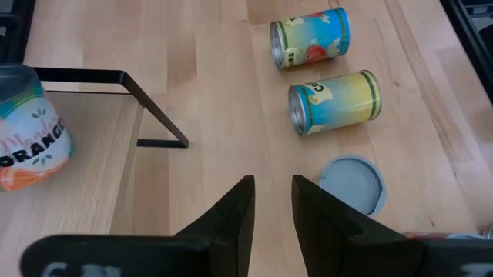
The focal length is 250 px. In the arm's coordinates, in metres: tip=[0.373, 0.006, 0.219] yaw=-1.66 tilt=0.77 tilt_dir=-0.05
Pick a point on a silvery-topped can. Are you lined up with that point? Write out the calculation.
Silvery-topped can: pixel (35, 137)
Spot straight below the gripper: (264, 229)
Error right in the picture ≈ -0.137 m
Error up in the picture ≈ 0.034 m
Picture right, in the arm's axes = (cos(yaw), sin(yaw)) = (cos(-1.66), sin(-1.66)) = (-0.089, -0.996)
Picture up, in the arm's axes = (-sin(yaw), cos(yaw)) = (0.996, -0.089)
Move = error right × picture right + error up × picture up = -0.137 × (-0.089, -0.996) + 0.034 × (0.996, -0.089) = (0.046, 0.133) m
Goal = tip + move = (0.373, 0.006) + (0.046, 0.133) = (0.419, 0.139) m
Length of the move = √(0.046² + 0.133²) = 0.141 m
Lined up (within 0.02 m)? 0.141 ≥ 0.02, so no
